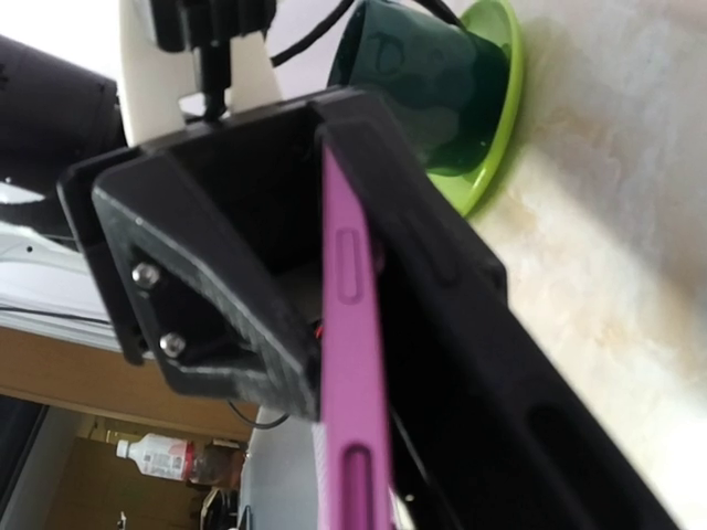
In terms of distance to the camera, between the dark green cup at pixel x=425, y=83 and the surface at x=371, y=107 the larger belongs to the dark green cup at pixel x=425, y=83.
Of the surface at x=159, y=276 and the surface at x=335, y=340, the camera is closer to the surface at x=335, y=340.
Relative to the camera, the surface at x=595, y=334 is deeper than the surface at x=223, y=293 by 8.7 cm.
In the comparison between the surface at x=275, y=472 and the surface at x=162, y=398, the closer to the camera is the surface at x=275, y=472.
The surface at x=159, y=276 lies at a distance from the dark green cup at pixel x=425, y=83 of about 18.6 cm.
